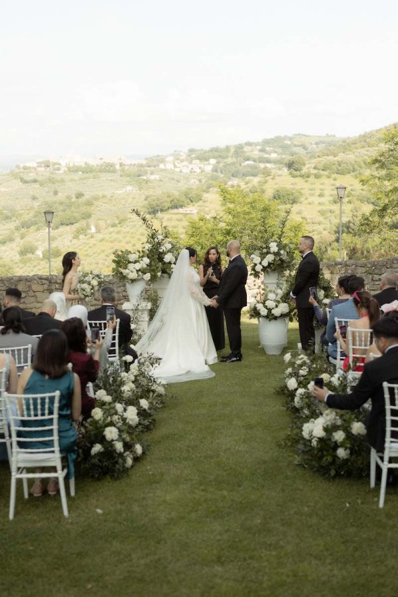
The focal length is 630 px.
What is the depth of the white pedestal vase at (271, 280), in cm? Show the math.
Endpoints: (271, 271), (271, 290)
Real size: about 31.9 cm
Size in the image = 290 - 271 = 19 px
Depth = focal length * real size / size in the image = 630 * 31.9 / 19 = 1057.7 cm
